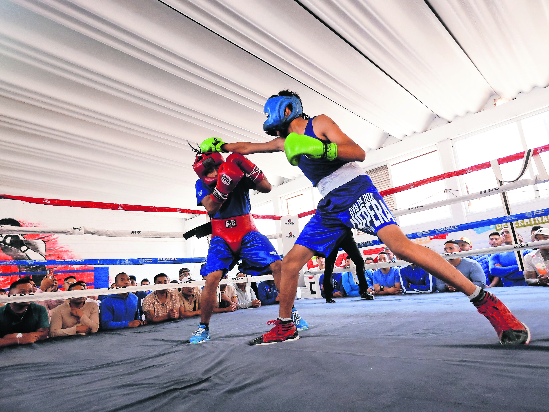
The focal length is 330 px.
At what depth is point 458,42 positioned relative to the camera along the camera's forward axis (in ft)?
12.9

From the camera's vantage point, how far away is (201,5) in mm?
2993

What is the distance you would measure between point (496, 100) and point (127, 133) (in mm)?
5819

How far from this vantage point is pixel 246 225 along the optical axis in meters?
1.96

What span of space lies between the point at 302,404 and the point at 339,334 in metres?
0.80

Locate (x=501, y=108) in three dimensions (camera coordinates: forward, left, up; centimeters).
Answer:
(496, -346, 149)

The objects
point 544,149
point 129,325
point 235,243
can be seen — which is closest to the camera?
point 235,243

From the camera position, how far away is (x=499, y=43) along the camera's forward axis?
3898mm

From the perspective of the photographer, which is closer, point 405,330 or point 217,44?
point 405,330

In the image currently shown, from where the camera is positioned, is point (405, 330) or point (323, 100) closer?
point (405, 330)

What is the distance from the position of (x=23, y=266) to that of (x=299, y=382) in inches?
286

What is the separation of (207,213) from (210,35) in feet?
6.74

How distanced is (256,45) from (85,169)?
466 centimetres

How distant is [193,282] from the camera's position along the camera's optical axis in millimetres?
2690

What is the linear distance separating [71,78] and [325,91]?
123 inches

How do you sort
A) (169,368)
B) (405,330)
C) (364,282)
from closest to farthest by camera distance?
1. (169,368)
2. (405,330)
3. (364,282)

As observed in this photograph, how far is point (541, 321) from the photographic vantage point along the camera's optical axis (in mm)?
1221

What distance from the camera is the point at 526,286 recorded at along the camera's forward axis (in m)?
2.99

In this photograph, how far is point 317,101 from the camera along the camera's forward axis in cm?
491

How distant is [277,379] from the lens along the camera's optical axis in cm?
86

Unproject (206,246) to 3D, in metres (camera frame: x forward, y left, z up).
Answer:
(9.84, 2.01, -1.21)

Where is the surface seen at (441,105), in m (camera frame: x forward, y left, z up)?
(5.07, -2.59, 1.57)
